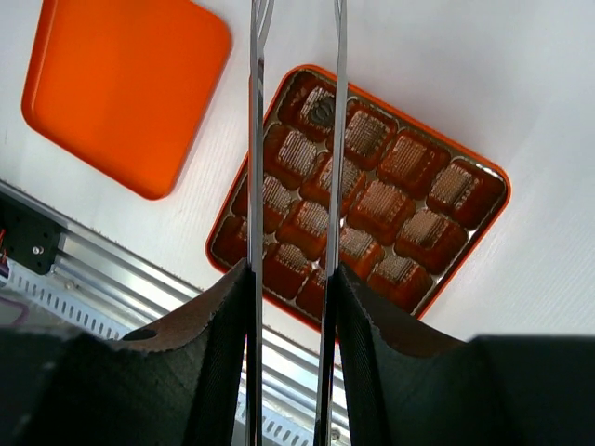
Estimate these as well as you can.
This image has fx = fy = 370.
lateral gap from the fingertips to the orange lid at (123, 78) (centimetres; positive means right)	-16.9
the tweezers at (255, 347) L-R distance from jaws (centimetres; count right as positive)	-1.3
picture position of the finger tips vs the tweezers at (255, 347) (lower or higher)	higher
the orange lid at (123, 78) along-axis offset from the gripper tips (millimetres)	250
